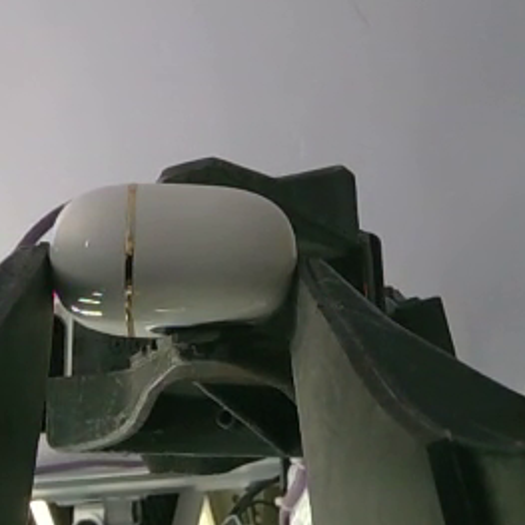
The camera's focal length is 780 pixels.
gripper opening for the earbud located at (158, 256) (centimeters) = 2.6
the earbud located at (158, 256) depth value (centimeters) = 13.6
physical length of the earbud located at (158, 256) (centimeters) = 4.4
